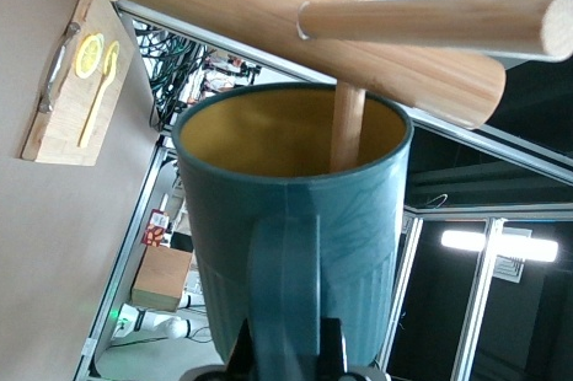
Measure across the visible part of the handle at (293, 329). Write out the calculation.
Actual size ≈ 1.6 cm
Endpoints: (250, 329), (319, 329)
Size in pixels = 319 - 250 = 69 px
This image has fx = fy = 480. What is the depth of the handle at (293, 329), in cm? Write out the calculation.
Depth = focal length · actual size / size in pixels = 480 · 1.6 / 69 = 11.1 cm
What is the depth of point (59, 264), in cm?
96.2
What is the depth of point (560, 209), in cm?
134.1
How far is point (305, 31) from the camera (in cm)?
13.4
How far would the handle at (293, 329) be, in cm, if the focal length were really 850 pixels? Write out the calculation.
Depth = focal length · actual size / size in pixels = 850 · 1.6 / 69 = 19.7 cm
